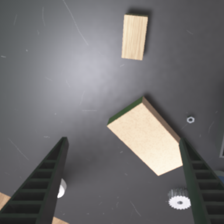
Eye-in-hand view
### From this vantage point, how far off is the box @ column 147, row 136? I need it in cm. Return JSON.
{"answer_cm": 40.1}

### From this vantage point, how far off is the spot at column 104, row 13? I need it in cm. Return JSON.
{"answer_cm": 31.9}

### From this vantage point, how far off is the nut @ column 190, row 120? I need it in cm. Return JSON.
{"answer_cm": 39.1}

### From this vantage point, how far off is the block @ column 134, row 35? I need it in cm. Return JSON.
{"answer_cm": 31.1}

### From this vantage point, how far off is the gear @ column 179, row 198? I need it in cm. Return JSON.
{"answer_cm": 49.5}

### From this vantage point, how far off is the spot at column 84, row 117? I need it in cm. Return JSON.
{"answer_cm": 44.1}

